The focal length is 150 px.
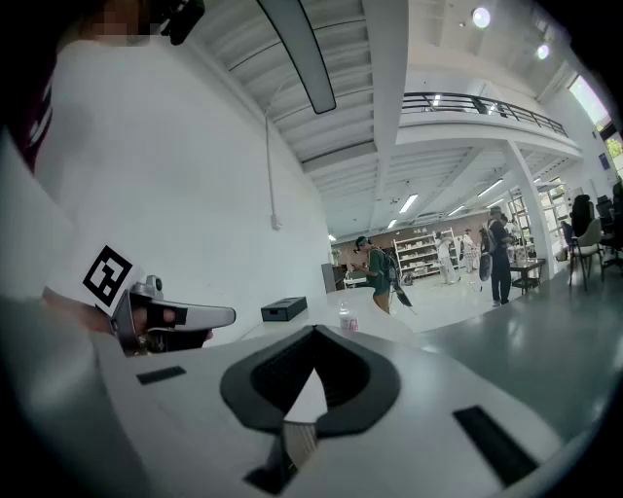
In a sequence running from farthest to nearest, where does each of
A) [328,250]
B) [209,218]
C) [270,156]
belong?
[328,250] → [270,156] → [209,218]

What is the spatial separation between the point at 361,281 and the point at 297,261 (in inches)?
147.26

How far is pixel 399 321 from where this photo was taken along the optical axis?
0.427 meters

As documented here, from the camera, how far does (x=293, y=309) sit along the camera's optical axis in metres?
0.684

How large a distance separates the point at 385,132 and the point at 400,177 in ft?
5.680

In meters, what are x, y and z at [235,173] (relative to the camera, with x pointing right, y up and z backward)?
(-0.419, 0.413, -0.664)

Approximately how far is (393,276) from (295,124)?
223.0 cm

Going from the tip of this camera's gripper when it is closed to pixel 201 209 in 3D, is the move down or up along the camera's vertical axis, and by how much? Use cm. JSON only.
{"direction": "up", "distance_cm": 21.3}

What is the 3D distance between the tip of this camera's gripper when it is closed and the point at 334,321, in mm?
504

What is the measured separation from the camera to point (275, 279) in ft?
2.834

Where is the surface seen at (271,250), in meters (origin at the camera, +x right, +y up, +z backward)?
(-0.267, 0.009, -0.878)

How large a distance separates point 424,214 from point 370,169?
10.513ft

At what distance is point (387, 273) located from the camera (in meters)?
1.806

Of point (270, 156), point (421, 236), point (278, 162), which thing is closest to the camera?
point (270, 156)

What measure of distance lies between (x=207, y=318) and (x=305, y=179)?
224.9 cm

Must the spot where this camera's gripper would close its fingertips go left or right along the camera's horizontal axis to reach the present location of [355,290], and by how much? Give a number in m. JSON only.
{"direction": "right", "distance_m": 0.351}

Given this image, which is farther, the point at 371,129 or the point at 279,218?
the point at 371,129

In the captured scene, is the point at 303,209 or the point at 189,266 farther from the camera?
the point at 303,209

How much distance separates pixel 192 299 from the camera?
1.218 ft

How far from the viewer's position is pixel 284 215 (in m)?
1.157

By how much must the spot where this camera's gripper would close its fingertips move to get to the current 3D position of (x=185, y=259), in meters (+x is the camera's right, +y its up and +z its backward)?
(-0.403, 0.030, -0.271)

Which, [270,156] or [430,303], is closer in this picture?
[270,156]

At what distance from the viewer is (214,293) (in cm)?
45.8

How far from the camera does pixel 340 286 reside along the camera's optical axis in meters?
2.142

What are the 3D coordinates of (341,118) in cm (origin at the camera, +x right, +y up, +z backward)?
(30.8, 156.4, -134.9)

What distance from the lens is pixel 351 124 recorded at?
1460mm

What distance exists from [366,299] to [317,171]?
2.002 meters
